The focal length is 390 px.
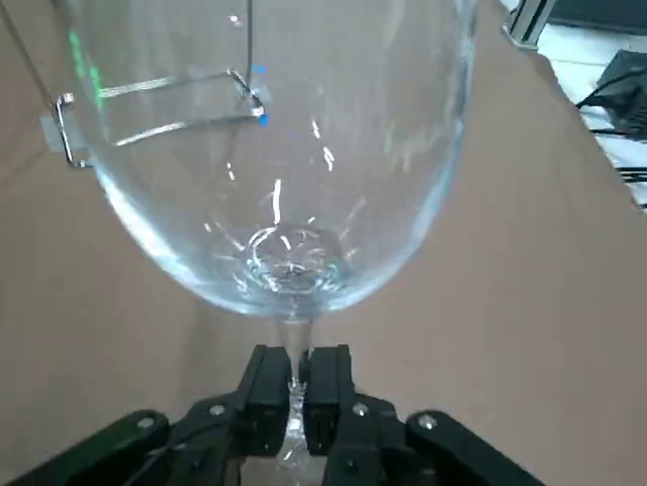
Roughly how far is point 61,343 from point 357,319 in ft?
0.66

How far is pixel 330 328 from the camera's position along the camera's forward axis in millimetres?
285

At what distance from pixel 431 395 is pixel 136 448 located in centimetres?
21.3

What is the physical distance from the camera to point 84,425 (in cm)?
22.6

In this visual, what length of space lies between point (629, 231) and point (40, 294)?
1.715ft

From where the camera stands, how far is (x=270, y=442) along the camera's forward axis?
0.372ft

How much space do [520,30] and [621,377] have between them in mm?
583

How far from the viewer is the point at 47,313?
0.27 meters

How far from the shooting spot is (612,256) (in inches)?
14.35

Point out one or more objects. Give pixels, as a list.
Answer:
- bowl (283, 153)

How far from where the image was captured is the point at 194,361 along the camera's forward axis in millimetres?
258

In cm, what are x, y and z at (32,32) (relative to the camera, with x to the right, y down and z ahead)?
(-37.7, -27.5, 49.8)

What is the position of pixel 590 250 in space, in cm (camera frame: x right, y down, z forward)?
(25.0, 0.3, 36.7)

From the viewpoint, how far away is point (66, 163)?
35.9cm

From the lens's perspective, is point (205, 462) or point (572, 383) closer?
point (205, 462)

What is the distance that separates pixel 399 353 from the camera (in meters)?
0.28

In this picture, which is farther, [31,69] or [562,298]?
[31,69]

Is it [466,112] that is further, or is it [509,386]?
[466,112]
